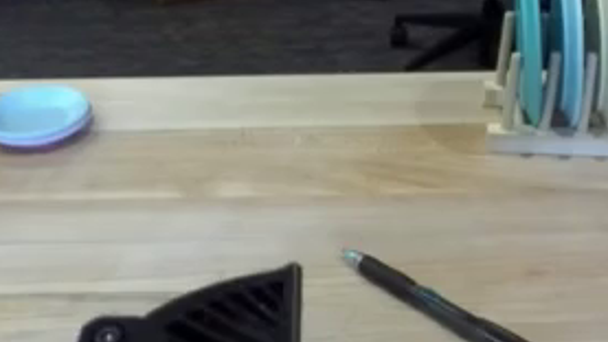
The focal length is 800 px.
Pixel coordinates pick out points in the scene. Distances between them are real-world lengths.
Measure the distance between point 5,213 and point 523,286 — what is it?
1.054 ft

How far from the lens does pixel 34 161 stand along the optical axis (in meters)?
0.56

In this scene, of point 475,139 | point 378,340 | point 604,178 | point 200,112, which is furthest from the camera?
point 200,112

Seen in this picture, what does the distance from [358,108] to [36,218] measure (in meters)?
0.25

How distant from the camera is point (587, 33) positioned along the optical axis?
529 mm

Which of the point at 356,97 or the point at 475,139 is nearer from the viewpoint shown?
the point at 475,139

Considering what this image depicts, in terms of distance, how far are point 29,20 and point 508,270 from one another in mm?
2971

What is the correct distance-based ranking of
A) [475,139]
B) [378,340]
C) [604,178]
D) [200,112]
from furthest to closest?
[200,112], [475,139], [604,178], [378,340]

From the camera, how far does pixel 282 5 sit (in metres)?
3.20

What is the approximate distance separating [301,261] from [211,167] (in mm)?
121

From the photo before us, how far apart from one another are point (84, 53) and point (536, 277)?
2607mm

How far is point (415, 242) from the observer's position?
478 mm

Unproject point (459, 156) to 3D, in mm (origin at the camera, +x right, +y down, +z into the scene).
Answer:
(109, -9, 559)

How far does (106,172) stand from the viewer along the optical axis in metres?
0.55

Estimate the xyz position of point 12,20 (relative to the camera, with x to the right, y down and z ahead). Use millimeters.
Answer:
(-1122, -574, 3116)

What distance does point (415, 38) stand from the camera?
2850 mm

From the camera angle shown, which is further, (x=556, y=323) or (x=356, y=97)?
(x=356, y=97)

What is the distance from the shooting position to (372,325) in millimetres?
418

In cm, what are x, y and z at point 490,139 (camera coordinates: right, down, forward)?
(13.0, -2.2, 55.8)

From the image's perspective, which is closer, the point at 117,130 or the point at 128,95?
the point at 117,130

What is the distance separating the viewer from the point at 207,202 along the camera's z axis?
0.51 metres

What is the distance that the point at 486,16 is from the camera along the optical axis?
257.8 centimetres

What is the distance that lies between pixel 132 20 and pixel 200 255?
9.031 feet
